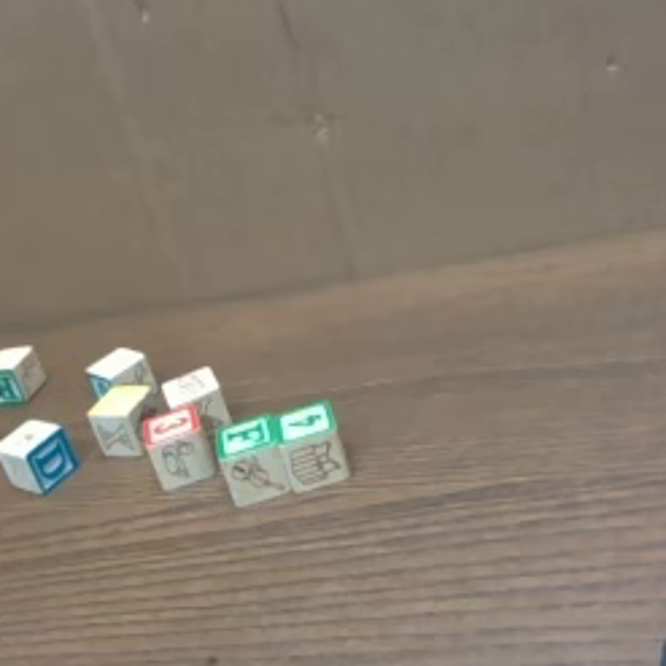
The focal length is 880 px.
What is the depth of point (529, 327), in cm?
51.2
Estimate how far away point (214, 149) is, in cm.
64.3
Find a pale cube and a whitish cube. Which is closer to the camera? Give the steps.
Pale cube: pixel (36, 454), depth: about 50.3 cm
Whitish cube: pixel (252, 465), depth: about 43.3 cm
Comparison: 43.3 < 50.3
Closer: whitish cube
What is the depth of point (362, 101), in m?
0.594
